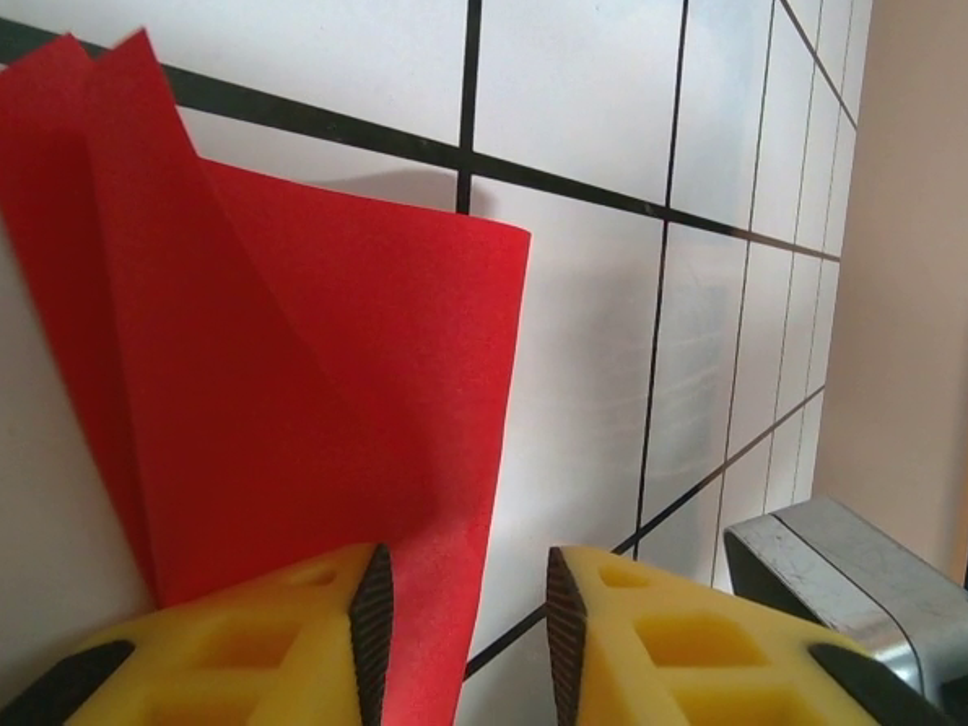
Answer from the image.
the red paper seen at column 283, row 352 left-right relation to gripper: left
